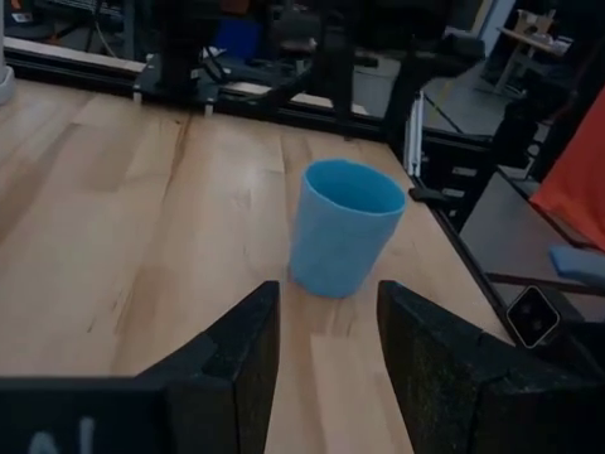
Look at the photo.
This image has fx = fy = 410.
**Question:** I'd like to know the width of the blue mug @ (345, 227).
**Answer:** 3.0 inches.

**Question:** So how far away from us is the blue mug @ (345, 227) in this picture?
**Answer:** 12.3 inches.

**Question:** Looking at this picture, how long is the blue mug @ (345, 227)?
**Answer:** 4.8 inches.

